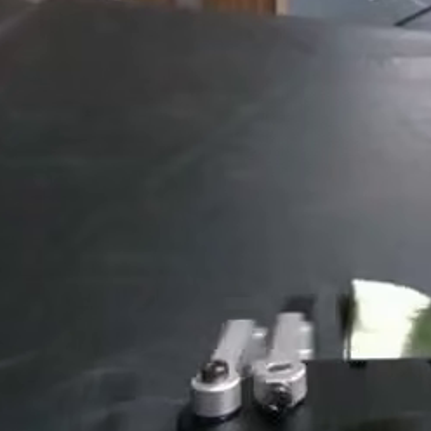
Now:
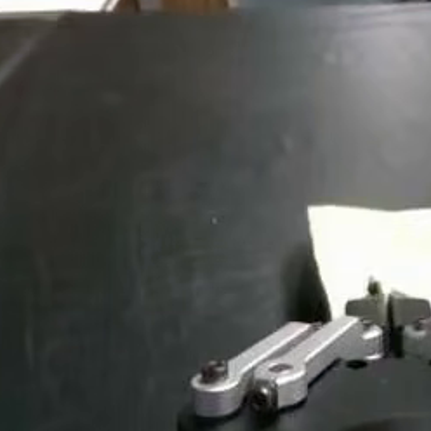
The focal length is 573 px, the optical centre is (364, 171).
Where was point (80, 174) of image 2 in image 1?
out of view
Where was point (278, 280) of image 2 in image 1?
out of view
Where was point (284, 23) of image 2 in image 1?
[357, 51]
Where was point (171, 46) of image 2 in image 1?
[190, 69]
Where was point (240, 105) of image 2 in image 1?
[283, 205]
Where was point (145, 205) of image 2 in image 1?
out of view
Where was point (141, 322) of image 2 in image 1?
out of view
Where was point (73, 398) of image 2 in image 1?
out of view
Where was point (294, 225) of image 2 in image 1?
out of view
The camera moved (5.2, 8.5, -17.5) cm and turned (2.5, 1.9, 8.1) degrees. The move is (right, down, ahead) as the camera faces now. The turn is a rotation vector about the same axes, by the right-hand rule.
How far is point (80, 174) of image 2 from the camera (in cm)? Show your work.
In image 1: out of view, so can't triangulate
Depth by eye ≈ 36.9 cm
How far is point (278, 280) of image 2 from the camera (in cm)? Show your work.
In image 1: out of view, so can't triangulate
Depth by eye ≈ 29.9 cm
